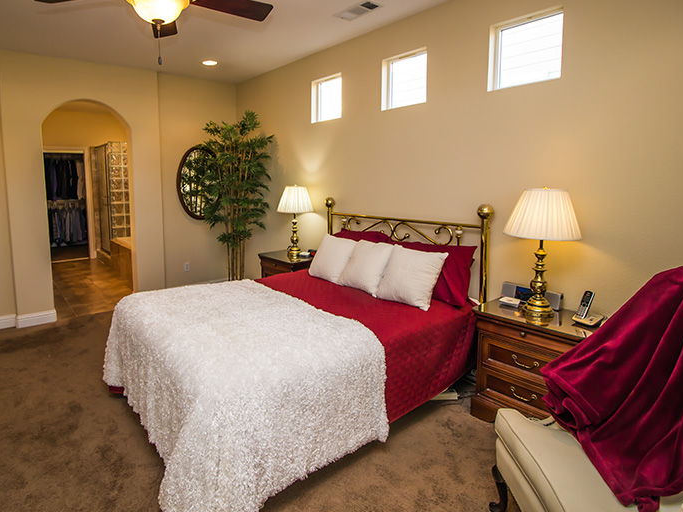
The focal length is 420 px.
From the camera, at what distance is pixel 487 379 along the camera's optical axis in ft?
8.56

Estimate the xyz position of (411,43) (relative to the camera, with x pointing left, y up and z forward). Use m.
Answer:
(-0.55, 1.67, 3.33)

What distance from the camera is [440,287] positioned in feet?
9.37

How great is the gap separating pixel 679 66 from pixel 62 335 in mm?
5066

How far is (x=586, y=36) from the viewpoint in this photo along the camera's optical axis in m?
2.41

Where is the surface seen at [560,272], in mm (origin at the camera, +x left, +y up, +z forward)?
(-1361, -102, 2626)

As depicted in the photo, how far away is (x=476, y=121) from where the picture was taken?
2.97 meters

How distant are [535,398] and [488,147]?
164 cm

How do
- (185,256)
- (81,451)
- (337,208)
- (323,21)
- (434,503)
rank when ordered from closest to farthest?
(434,503) < (81,451) < (323,21) < (337,208) < (185,256)

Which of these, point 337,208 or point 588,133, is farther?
point 337,208

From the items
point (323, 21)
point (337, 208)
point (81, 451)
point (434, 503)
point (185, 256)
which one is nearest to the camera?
point (434, 503)

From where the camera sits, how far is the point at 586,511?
1290 mm

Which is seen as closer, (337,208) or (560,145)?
(560,145)

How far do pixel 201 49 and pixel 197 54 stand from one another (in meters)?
0.18

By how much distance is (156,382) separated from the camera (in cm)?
207

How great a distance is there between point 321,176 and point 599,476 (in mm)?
3496

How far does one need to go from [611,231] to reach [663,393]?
49.5 inches

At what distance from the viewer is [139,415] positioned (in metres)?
2.54

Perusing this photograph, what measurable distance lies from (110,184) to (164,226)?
2.61m

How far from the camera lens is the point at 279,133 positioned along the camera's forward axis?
16.0ft

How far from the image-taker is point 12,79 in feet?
13.1

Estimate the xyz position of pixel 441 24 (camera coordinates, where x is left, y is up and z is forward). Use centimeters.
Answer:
(-73, 170, 311)

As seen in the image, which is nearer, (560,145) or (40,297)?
(560,145)
